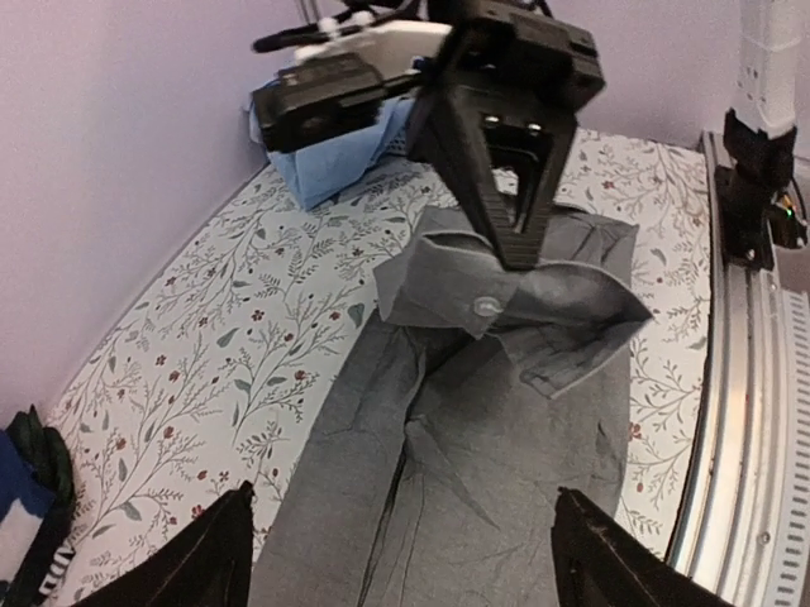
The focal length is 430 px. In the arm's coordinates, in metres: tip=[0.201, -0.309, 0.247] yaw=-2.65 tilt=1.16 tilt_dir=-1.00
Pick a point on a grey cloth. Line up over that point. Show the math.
Grey cloth: pixel (443, 448)
Spot straight below the gripper: (460, 574)
Offset right in the image ≈ -0.008 m
Offset up in the image ≈ 0.101 m
Image right, in the arm's axes = (cos(yaw), sin(yaw)) = (cos(-2.65), sin(-2.65)) = (-0.882, -0.472)
Image up, in the arm's axes = (-sin(yaw), cos(yaw)) = (0.472, -0.882)
Move = offset right × image right + offset up × image up = -0.008 × (-0.882, -0.472) + 0.101 × (0.472, -0.882) = (0.055, -0.085) m
New position = tip + move = (0.201, -0.309) + (0.055, -0.085) = (0.256, -0.394) m
Distance to move = √(0.055² + (-0.085)²) = 0.101 m
Lined up to begin with (within 0.02 m)? 0.101 ≥ 0.02, so no
